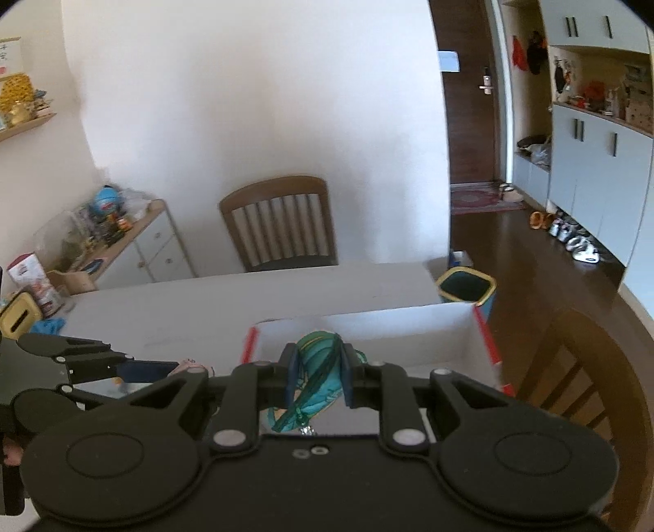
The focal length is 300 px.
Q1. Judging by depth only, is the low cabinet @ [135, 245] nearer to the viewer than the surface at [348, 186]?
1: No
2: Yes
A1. 2: Yes

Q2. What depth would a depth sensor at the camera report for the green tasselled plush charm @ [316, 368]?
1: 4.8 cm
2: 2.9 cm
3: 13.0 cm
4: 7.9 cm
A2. 3: 13.0 cm

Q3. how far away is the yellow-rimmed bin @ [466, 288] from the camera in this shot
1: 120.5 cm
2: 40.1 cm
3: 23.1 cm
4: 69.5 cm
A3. 1: 120.5 cm

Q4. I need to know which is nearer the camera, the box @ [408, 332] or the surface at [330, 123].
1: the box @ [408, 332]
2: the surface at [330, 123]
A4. 1: the box @ [408, 332]

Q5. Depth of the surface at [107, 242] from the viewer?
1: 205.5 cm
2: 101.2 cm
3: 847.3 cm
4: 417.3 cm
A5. 2: 101.2 cm

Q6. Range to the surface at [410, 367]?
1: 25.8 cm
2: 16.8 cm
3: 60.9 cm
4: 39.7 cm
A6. 4: 39.7 cm

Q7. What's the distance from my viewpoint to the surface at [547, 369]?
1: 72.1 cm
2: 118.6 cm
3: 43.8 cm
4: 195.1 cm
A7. 3: 43.8 cm

